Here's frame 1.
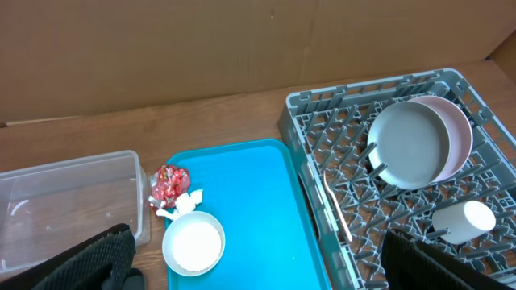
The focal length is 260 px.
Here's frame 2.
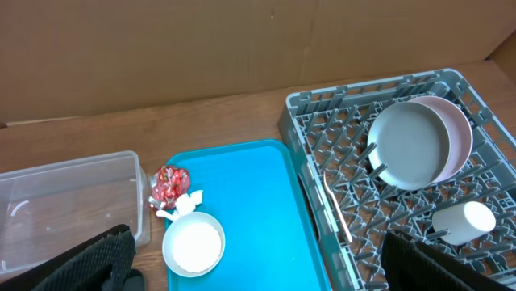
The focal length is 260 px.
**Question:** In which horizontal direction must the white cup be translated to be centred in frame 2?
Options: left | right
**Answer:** left

